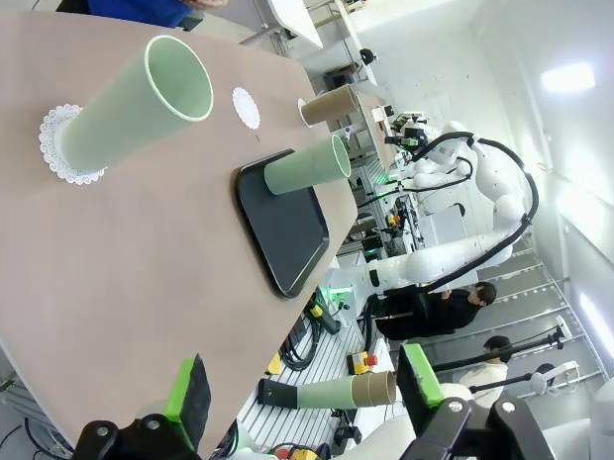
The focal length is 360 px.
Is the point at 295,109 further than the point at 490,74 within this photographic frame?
No

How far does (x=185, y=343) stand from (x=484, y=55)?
5.296m

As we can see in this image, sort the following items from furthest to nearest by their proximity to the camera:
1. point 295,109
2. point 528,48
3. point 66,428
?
1. point 528,48
2. point 295,109
3. point 66,428

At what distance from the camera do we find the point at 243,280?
1.850 feet

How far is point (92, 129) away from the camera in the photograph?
0.282m

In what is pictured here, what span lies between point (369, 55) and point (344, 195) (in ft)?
10.159

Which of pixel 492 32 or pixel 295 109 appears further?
pixel 492 32

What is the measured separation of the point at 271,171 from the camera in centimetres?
70.4

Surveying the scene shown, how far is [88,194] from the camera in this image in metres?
0.328

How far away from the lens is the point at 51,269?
0.877 feet

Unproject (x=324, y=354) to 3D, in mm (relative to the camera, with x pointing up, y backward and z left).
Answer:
(-399, -1103, -56)

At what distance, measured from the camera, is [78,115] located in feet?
0.970

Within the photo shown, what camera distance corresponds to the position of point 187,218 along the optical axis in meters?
0.476

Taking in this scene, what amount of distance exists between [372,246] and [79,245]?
8.907ft

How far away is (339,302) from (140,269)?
88.9 centimetres

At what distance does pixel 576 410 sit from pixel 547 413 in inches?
12.65

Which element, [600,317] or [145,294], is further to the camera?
[600,317]

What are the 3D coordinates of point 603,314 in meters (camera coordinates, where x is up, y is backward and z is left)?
(-0.888, -2.881, -3.236)

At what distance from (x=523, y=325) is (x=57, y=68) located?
14.352 ft

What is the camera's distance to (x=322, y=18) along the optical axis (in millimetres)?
3992

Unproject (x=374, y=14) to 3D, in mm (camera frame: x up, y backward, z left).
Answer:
(2742, -3950, -864)

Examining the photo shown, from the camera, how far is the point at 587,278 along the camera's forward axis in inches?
125.73

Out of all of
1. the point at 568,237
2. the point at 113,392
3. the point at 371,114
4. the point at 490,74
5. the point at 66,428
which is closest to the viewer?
the point at 66,428
